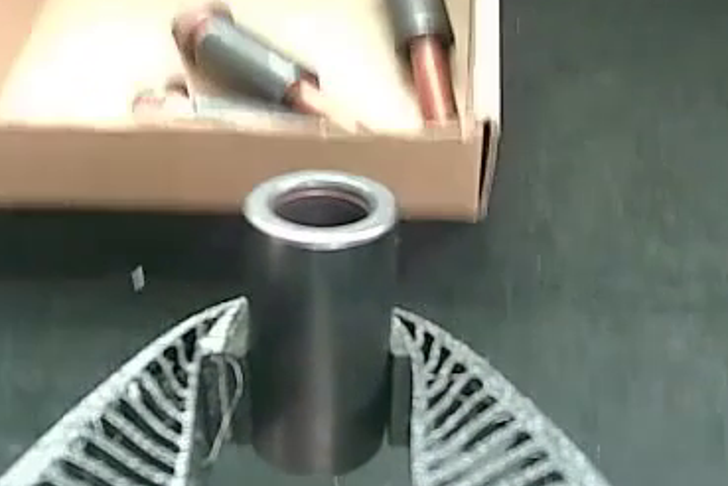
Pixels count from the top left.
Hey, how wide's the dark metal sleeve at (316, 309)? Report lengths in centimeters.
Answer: about 1.8 cm
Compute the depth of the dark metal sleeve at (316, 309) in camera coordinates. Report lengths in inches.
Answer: about 4.3 in
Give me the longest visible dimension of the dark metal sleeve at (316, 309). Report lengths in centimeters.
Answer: about 4.1 cm
